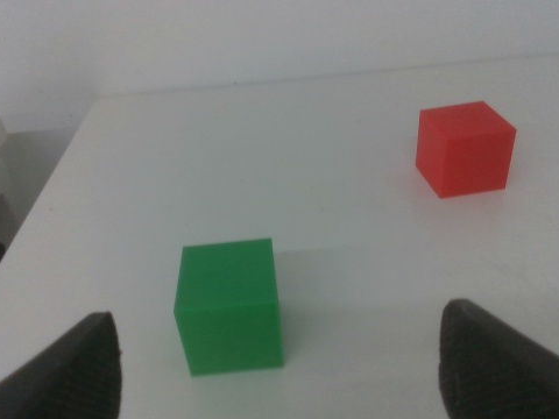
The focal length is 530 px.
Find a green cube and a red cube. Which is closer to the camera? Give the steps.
Green cube: pixel (227, 319), depth ≈ 26.0 cm
Red cube: pixel (466, 134), depth ≈ 37.0 cm
Compare the depths: 26.0 < 37.0
Answer: green cube
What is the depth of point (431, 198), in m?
0.40
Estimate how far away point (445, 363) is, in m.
0.12
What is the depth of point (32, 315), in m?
0.34
